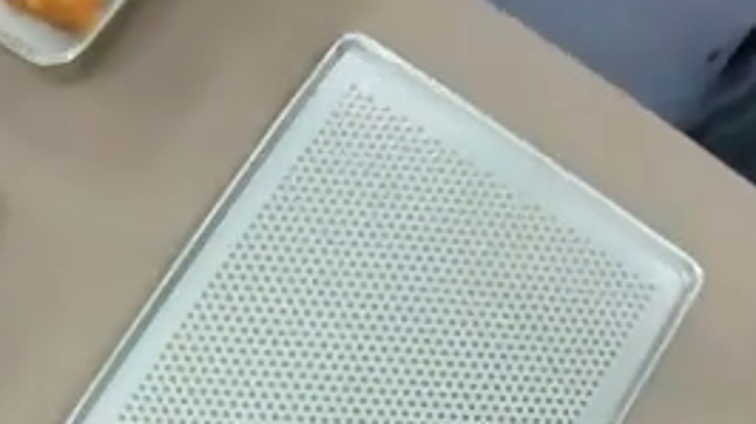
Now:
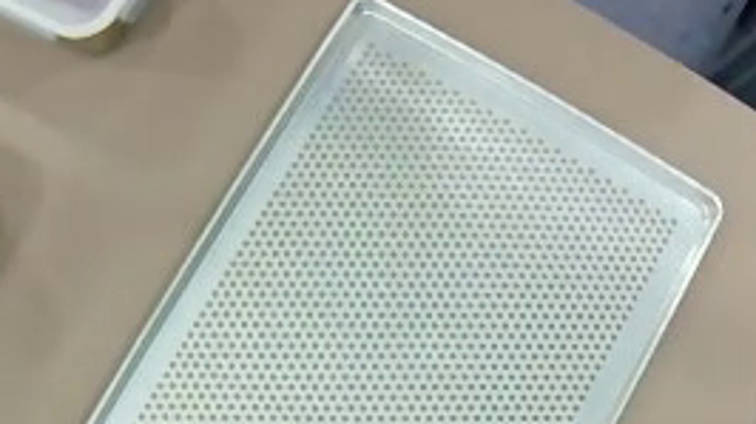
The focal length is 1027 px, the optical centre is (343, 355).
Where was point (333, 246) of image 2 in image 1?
[301, 293]
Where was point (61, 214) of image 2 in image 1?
[23, 244]
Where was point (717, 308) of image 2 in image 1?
[691, 377]
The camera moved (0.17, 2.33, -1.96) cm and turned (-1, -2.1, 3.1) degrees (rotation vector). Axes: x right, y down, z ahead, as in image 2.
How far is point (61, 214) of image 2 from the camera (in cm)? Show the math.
In image 1: (23, 244)
Lens distortion: too large to triangulate
Depth by eye ≈ 69.7 cm
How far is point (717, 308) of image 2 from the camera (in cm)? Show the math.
In image 1: (691, 377)
Lens distortion: too large to triangulate
Depth by eye ≈ 70.1 cm
